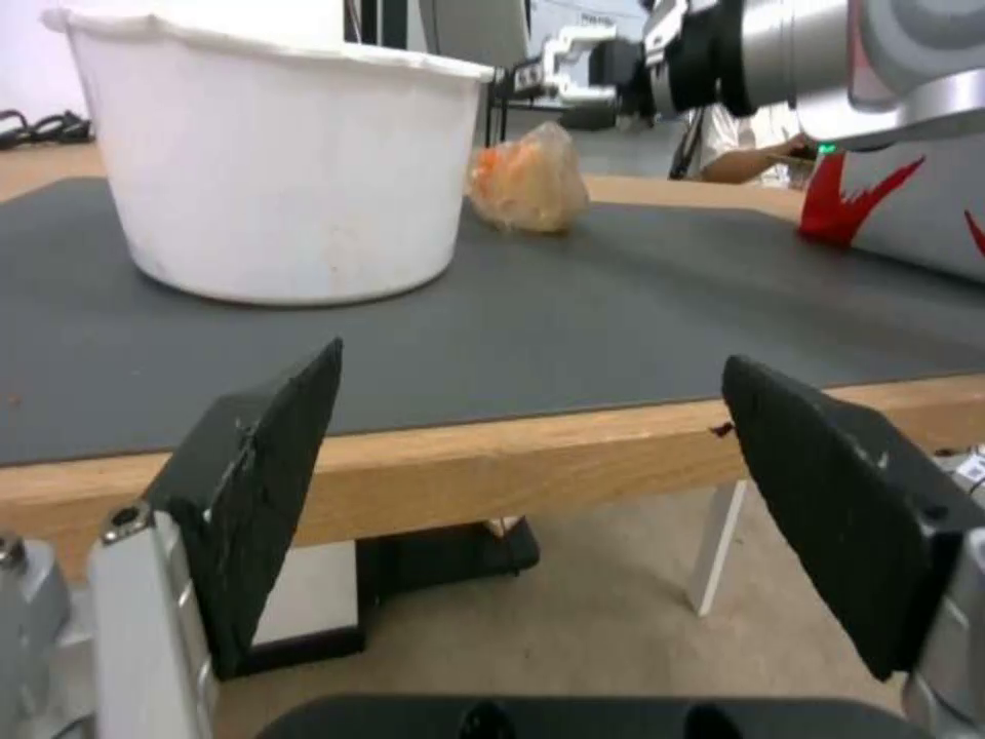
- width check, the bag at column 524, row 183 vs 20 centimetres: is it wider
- nope
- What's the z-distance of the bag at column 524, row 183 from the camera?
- around 41.9 centimetres
